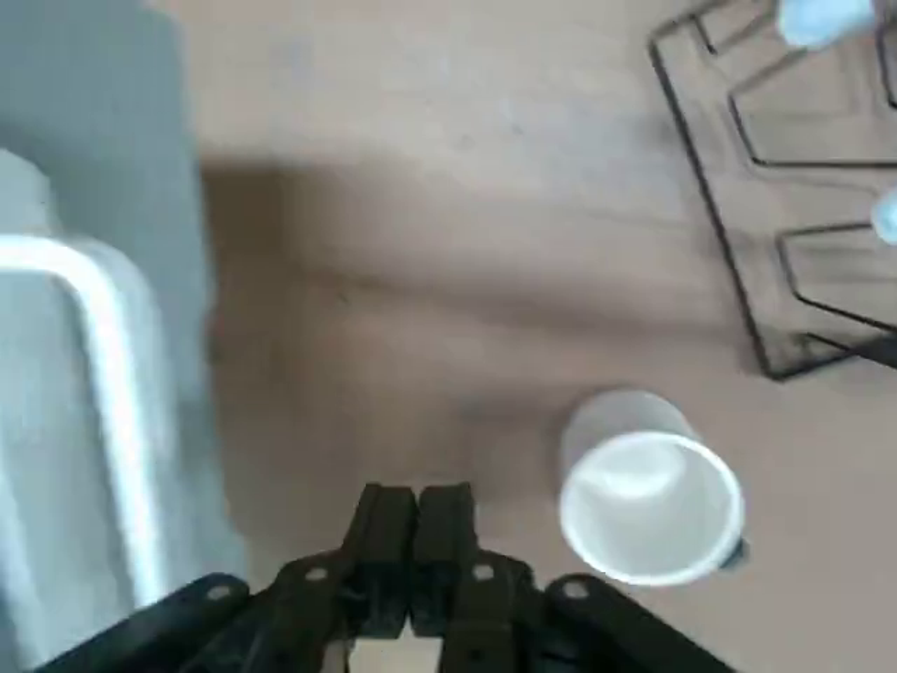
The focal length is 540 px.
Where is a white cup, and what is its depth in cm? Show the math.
Location: (652, 504)
Opposite edges: (652, 394), (652, 585)
Apparent size = 585 - 394 = 191 px
True size ~ 11.8 cm
Distance from the camera = focal length * true size / apparent size = 540 * 11.8 / 191 = 33.4 cm
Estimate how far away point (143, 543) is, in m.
0.14
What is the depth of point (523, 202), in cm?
34.7
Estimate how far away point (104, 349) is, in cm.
12.3
